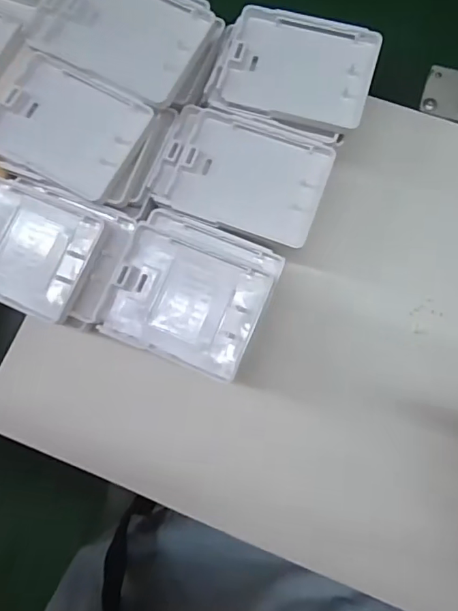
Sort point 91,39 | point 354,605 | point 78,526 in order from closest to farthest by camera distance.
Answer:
point 91,39, point 354,605, point 78,526

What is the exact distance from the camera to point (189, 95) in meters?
0.300

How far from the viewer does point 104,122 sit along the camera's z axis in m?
0.288

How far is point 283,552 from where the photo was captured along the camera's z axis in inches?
12.46

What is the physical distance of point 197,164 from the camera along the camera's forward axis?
28.9cm

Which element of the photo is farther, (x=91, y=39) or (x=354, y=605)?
(x=354, y=605)

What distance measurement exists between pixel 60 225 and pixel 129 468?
16.1 centimetres

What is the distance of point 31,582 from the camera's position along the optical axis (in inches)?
17.60

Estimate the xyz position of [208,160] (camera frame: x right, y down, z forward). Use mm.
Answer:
(-12, -90, 292)

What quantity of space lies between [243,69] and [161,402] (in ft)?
0.729

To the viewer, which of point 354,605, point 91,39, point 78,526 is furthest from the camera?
point 78,526

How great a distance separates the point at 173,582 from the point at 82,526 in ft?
0.537

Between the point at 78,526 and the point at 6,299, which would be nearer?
the point at 6,299

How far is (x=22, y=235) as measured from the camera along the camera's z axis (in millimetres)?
305

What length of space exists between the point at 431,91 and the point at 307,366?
0.217 m

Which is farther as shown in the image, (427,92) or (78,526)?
(78,526)

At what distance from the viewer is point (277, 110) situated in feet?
0.902

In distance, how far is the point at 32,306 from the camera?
294 millimetres

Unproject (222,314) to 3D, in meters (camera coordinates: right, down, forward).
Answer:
(-0.003, 0.004, 0.277)

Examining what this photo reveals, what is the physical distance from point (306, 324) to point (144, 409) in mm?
122

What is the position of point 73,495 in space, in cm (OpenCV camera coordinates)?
(-13.8, 16.9, 47.5)

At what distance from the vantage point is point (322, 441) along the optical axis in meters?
0.324
